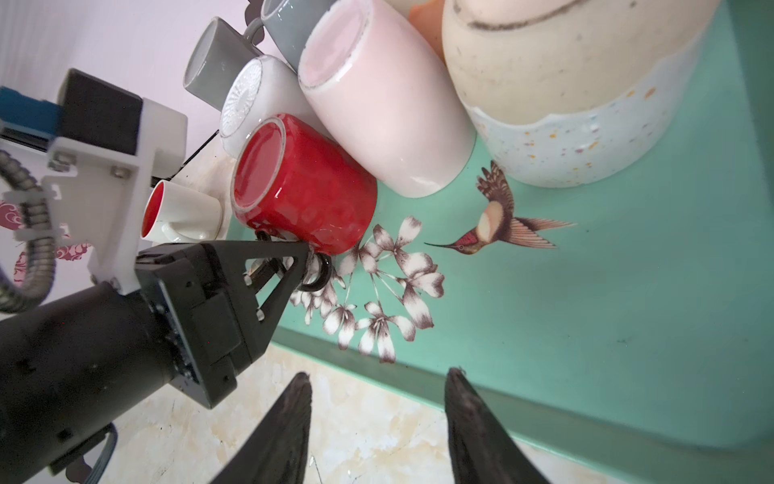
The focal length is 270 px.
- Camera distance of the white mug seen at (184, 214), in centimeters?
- 38.9 centimeters
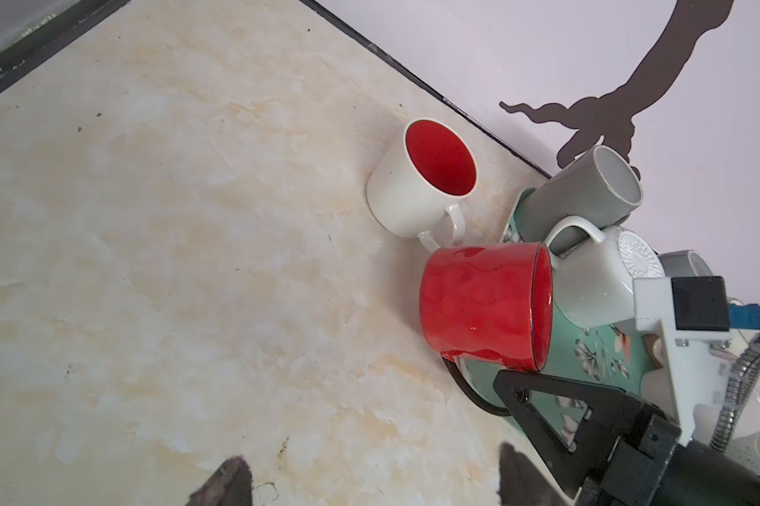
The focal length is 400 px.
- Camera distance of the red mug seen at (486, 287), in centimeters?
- 28.4 centimeters
